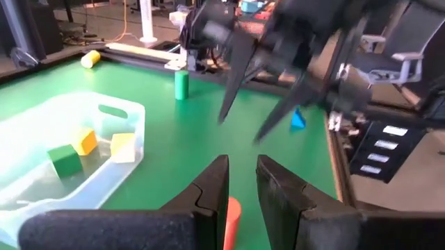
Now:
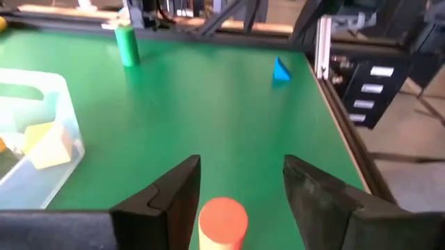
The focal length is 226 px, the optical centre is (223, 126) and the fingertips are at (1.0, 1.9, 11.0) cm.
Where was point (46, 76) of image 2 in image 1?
[132, 104]
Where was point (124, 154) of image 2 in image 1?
[169, 163]
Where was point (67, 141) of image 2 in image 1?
[135, 147]
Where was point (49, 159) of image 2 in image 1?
[123, 158]
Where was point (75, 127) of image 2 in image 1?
[142, 139]
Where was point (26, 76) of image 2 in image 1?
[119, 102]
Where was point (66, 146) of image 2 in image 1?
[134, 151]
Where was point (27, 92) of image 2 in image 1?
[117, 112]
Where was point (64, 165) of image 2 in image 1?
[130, 164]
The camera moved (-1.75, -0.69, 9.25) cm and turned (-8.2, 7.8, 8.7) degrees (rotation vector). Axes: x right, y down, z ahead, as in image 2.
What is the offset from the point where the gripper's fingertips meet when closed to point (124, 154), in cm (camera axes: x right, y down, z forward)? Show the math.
Same point in image 1: (169, 163)
Lens distortion: small
Corrected for the turn = (169, 163) rotated by (8.2, -7.8, -8.7) degrees = (140, 142)
Parallax in x = 140 - 124 = 16 px
Pixels from centre = 140 - 223 = -83 px
Depth = (focal length * move right - pixels from centre * move ahead) / parallax = (226 * (-1.75) - (-83) * 9.25) / 16 = (-395.5 - (-767.75)) / 16 = 372.25 / 16 = 23.3 cm
Right of the camera = (x - centre x) * depth / focal length = (124 - 223) * 23.3 / 226 = -10.2 cm
Down from the camera = (y - centre y) * depth / focal length = (154 - 126) * 23.3 / 226 = 2.9 cm
Offset = (right, down, depth) - fingertips = (-10.2, 2.9, 23.3) - (1.0, 1.9, 11.0) = (-11.2, 1.0, 12.3) cm
Between the fingers? no
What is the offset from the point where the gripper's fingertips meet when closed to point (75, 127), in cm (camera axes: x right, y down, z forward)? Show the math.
Same point in image 1: (142, 139)
Lens distortion: small
Corrected for the turn = (142, 139) rotated by (8.2, -7.8, -8.7) degrees = (106, 122)
Parallax in x = 106 - 75 = 31 px
Pixels from centre = 106 - 223 = -117 px
Depth = (focal length * move right - pixels from centre * move ahead) / parallax = (226 * (-1.75) - (-117) * 9.25) / 31 = (-395.5 - (-1082.25)) / 31 = 686.75 / 31 = 22.2 cm
Right of the camera: about -14.8 cm
Down from the camera: about 0.0 cm
Offset = (right, down, depth) - fingertips = (-14.8, 0.0, 22.2) - (1.0, 1.9, 11.0) = (-15.8, -1.9, 11.2) cm
Between the fingers? no
